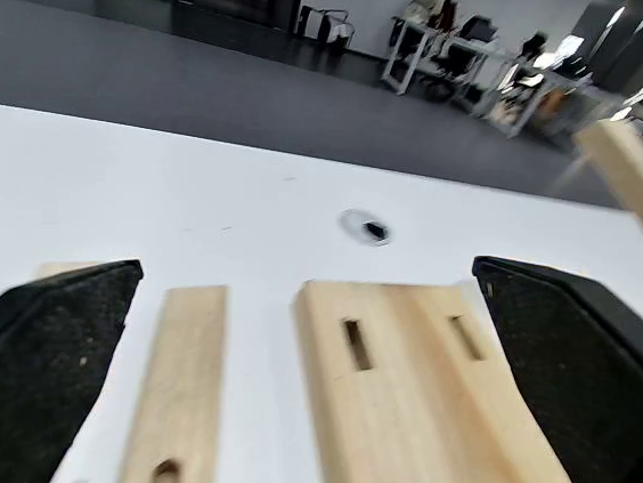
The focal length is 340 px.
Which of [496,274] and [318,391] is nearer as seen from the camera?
[496,274]

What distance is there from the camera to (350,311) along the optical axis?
228 millimetres

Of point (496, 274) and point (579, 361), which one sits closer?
point (579, 361)

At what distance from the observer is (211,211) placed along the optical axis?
317 millimetres

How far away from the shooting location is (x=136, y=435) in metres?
0.150

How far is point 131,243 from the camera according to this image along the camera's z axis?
0.257 meters

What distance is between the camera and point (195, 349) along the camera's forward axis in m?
0.186

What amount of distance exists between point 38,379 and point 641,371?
0.325ft

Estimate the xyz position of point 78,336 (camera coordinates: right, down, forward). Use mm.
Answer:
(-51, 20, 72)

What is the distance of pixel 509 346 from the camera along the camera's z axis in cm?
7.9

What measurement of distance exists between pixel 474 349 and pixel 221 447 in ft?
0.563

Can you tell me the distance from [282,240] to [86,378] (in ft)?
0.794

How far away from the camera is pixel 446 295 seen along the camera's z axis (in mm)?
270

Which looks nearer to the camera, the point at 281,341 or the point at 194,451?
the point at 194,451

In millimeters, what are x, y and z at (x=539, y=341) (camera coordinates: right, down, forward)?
(45, 21, 69)

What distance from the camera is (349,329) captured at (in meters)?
0.222

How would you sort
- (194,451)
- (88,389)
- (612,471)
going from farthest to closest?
(194,451)
(88,389)
(612,471)

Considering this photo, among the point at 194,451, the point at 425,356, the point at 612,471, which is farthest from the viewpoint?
the point at 425,356

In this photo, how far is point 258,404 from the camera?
184 millimetres

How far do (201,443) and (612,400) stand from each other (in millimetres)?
154

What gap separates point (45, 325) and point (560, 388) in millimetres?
97

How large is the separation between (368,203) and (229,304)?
9.27 inches

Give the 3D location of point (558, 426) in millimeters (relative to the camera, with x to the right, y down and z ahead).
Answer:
(46, 36, 63)
